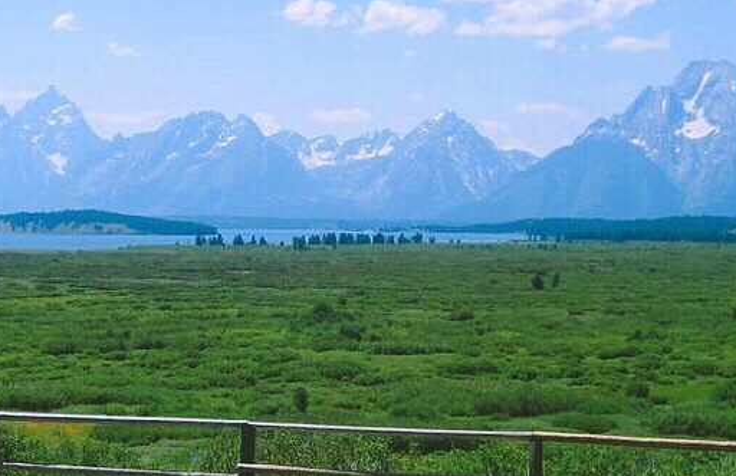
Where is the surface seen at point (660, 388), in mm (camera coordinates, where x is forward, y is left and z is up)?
(33856, -7398, -3856)

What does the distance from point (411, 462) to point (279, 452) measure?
7.02m

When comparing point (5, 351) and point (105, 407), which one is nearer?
point (105, 407)

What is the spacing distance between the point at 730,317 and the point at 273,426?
49721mm

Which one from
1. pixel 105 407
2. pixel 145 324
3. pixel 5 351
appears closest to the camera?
pixel 105 407

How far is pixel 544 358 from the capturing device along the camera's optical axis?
41.4m

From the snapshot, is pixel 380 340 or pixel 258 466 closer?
pixel 258 466

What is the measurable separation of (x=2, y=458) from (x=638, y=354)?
109 ft

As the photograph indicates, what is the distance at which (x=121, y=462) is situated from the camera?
1468cm

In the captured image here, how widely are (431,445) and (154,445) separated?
16.7 ft

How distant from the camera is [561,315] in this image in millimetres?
58482

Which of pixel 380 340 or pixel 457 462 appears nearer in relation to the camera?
pixel 457 462

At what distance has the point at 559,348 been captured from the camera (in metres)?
44.0

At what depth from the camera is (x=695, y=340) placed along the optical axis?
4768 cm

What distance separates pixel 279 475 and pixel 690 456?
7.25 metres

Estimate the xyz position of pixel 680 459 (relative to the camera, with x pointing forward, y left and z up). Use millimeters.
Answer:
(16015, -3745, -2672)

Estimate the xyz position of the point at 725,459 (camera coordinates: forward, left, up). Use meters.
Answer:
(17.58, -4.68, -2.93)

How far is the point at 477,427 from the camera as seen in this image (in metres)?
27.2

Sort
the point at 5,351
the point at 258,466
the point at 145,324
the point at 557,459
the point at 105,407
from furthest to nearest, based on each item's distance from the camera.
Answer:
the point at 145,324 > the point at 5,351 > the point at 105,407 > the point at 557,459 > the point at 258,466

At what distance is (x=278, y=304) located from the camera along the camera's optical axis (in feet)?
224

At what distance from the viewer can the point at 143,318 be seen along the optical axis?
56.8 meters

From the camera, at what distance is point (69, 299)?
2867 inches

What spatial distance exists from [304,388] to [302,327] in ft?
66.1
